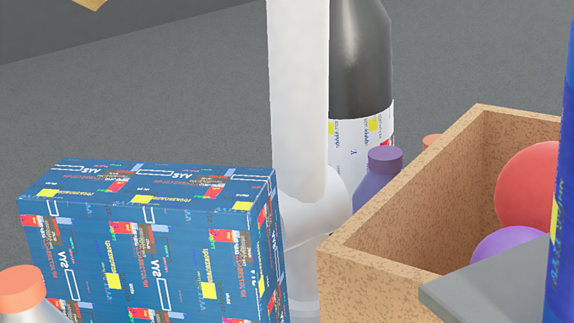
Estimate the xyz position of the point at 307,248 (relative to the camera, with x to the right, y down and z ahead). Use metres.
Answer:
(0.017, 0.072, 0.603)

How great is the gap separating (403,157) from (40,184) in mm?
1852

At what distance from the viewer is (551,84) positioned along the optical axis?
271.0 cm

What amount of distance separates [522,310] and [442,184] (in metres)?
0.350

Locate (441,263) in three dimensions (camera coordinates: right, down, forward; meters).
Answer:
(0.130, 0.086, 0.615)

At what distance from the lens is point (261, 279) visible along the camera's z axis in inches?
18.51

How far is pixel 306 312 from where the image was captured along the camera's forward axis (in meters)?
0.616

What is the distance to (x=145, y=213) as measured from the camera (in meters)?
0.456

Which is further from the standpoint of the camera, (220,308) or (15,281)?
(220,308)

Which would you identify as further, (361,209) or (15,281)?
(361,209)

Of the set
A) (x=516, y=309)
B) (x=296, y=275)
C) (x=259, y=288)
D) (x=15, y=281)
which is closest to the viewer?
(x=516, y=309)

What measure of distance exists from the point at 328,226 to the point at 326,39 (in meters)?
0.159

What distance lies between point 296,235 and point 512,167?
0.174 m

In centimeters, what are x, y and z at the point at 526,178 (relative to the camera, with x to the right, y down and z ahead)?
(16.4, 1.2, 50.2)

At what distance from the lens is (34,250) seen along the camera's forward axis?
1.626 feet

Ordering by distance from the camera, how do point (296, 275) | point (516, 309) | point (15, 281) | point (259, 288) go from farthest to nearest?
point (296, 275), point (259, 288), point (15, 281), point (516, 309)

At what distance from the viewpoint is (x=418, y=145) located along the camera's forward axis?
2342 millimetres

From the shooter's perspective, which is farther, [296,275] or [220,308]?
[296,275]

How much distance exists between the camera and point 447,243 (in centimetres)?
61.6

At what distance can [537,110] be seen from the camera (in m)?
2.508

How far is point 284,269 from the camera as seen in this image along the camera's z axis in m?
0.522

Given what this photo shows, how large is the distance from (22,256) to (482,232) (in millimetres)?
1543

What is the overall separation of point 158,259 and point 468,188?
292 mm
